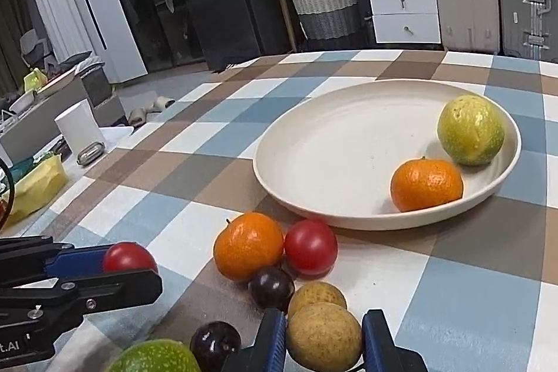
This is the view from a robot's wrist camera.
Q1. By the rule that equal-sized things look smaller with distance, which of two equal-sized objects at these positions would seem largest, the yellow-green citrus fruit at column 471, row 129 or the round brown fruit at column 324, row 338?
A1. The round brown fruit

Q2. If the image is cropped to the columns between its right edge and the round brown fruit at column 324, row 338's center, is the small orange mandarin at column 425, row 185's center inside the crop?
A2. Yes

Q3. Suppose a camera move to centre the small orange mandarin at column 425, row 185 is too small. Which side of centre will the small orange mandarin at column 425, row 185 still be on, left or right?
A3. Right

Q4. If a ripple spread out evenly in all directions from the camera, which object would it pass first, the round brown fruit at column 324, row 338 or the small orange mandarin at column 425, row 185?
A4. The round brown fruit

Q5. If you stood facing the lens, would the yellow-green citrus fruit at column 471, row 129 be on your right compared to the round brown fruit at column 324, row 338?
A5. No

